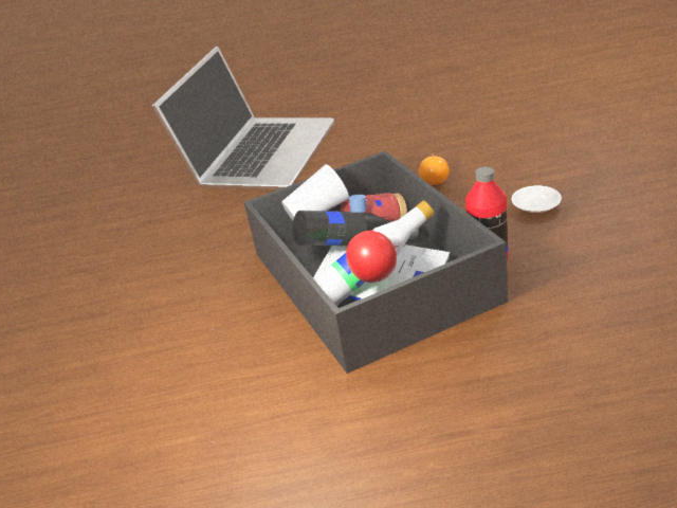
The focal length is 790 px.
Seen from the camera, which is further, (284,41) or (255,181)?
(284,41)

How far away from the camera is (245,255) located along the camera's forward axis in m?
1.543

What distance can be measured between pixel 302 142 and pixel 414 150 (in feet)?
0.904

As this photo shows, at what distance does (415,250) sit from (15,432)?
0.718m

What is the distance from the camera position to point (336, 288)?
1.303 metres

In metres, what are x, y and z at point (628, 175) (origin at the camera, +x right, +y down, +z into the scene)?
(0.577, -0.157, 1.578)

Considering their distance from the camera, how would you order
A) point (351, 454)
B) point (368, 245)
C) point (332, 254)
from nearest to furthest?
point (351, 454), point (368, 245), point (332, 254)

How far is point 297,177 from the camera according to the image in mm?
1762

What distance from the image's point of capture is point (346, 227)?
4.472 feet

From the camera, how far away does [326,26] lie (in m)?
2.576

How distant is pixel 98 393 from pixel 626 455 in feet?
2.624

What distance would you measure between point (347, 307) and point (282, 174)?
66.6cm

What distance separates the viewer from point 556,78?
1.995 meters

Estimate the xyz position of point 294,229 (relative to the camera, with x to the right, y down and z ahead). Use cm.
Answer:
(-7.6, -4.3, 137.4)

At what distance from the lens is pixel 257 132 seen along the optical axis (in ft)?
6.439

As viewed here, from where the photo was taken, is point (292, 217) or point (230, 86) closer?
point (292, 217)

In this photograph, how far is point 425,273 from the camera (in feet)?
3.969
